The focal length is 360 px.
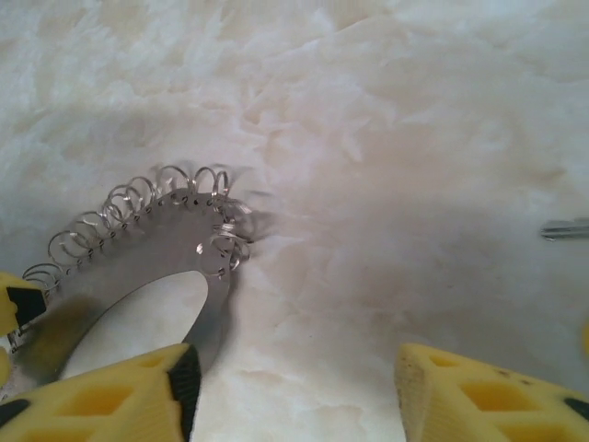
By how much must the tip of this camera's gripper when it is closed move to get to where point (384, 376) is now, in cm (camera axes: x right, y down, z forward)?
(3.6, 2.6, 5.4)

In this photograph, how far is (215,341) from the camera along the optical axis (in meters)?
0.179

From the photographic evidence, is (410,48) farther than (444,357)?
Yes

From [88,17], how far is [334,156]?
0.301 m

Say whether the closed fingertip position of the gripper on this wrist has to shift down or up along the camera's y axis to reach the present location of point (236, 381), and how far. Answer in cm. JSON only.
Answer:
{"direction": "down", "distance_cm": 3.8}

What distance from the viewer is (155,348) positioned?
0.625 feet

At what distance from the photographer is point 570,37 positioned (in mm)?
164

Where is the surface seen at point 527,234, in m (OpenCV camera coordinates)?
(0.094, 0.004, 0.145)

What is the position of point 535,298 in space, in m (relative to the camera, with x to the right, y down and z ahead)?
(0.092, 0.028, 0.137)

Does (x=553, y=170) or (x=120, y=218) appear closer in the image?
(x=553, y=170)

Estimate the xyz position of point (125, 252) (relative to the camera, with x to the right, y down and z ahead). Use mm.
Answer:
(-103, 17, 220)

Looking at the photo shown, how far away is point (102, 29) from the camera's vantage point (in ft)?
1.041

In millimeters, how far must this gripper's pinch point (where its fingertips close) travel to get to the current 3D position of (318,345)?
70

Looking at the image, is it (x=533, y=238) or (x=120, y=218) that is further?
(x=120, y=218)

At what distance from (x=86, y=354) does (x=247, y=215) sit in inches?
4.84

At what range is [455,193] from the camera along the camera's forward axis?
0.160 meters

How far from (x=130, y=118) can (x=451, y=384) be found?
0.267 meters

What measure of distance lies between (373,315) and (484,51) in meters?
0.140

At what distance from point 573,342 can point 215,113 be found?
0.703 feet

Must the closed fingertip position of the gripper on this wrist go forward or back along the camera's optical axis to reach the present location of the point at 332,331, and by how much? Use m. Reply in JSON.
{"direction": "forward", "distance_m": 0.067}

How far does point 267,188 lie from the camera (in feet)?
0.649

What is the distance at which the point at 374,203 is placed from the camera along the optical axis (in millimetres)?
173

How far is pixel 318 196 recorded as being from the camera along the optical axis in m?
0.185

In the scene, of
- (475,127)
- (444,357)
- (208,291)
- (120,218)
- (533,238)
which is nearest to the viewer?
(444,357)

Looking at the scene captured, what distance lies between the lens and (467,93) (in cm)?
17.3

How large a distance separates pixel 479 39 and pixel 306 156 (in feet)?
0.343

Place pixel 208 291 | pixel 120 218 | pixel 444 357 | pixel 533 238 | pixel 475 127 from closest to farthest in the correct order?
pixel 444 357, pixel 533 238, pixel 475 127, pixel 208 291, pixel 120 218
